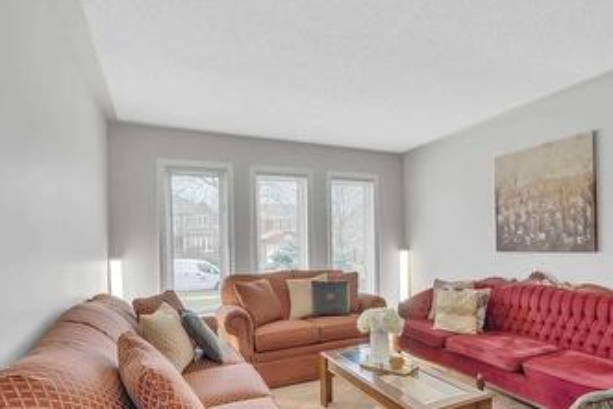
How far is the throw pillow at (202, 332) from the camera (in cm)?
252.0
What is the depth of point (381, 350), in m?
2.542
